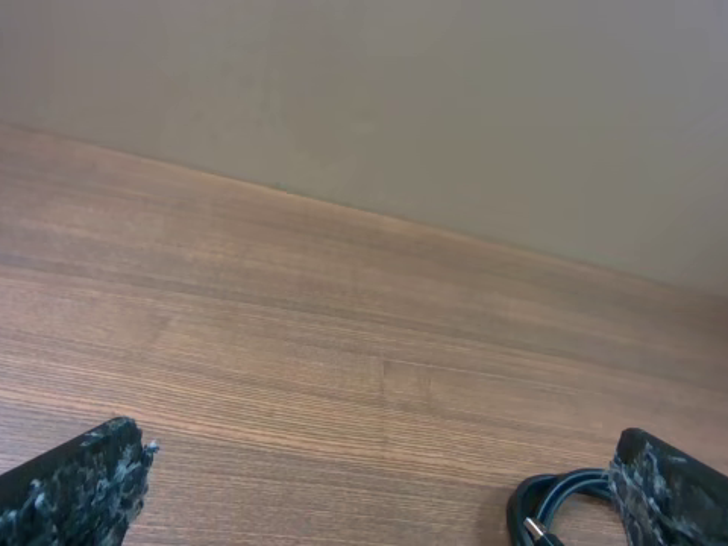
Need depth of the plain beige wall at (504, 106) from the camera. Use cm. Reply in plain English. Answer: It's 56.6 centimetres away.
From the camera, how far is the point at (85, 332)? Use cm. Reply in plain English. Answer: That's 33.2 centimetres.
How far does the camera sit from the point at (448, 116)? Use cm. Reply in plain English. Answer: The camera is 57.1 centimetres from the point at (448, 116).
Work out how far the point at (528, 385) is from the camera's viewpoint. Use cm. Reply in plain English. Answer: 40.6 centimetres or so.
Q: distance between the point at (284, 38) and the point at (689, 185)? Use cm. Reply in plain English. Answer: The distance is about 53.3 centimetres.
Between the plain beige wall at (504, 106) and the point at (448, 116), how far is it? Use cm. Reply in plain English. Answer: Straight line: 6.6 centimetres.
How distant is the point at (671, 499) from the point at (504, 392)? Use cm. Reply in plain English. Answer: Roughly 32.8 centimetres.
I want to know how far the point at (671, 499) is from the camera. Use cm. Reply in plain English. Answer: I'd say 7.5 centimetres.
